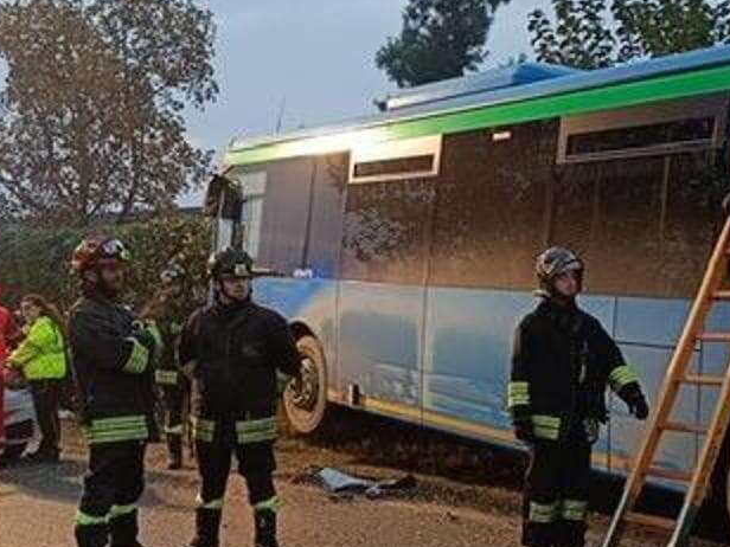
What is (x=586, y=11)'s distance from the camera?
1794 cm

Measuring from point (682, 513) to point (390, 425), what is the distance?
615cm

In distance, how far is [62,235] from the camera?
21186mm

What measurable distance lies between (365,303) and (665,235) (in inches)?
153

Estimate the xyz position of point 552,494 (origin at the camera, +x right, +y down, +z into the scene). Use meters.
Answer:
(1.05, 1.24, 7.05)

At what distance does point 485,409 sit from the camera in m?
9.23

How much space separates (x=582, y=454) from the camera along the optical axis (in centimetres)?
714

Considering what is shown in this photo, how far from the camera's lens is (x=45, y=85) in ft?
78.2

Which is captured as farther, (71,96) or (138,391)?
(71,96)

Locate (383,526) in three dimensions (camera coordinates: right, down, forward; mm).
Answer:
(119, 1622, 8122)

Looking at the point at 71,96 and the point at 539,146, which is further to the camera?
the point at 71,96

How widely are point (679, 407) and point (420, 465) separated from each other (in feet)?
12.7

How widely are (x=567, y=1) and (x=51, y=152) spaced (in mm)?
11000

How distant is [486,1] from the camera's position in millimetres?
30832

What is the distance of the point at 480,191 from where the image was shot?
30.9 feet

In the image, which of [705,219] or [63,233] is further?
[63,233]

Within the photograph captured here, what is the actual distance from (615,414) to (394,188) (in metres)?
3.34

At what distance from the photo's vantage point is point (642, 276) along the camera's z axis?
306 inches

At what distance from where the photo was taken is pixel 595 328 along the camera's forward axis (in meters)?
7.07

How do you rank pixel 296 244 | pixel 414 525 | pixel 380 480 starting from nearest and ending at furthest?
1. pixel 414 525
2. pixel 380 480
3. pixel 296 244

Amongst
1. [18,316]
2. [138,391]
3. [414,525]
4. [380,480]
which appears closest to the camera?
[138,391]

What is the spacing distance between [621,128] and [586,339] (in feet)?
5.53

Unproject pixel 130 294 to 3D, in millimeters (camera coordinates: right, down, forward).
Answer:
(-3088, 276, 16999)
